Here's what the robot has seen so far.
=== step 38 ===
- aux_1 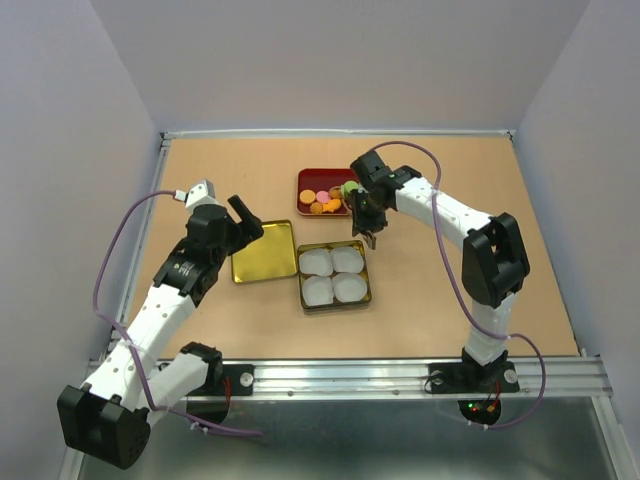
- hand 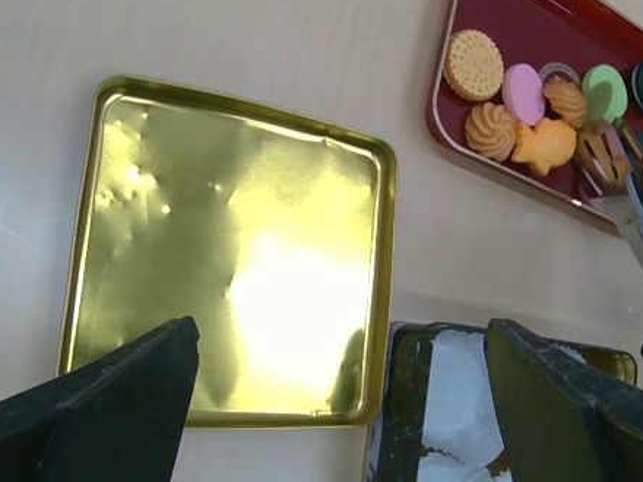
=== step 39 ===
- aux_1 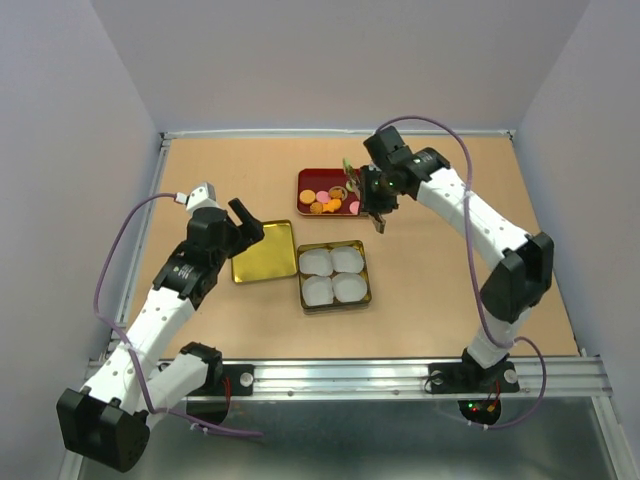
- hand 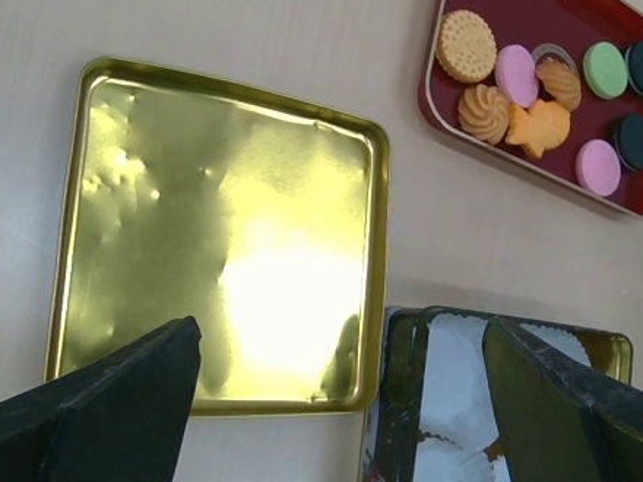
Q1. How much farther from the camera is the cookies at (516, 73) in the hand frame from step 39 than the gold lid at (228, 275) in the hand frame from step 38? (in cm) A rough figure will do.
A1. 8

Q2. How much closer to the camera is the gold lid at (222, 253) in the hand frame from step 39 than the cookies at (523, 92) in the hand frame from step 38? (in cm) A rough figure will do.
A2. 9

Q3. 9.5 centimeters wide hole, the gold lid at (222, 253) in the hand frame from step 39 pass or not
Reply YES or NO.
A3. NO

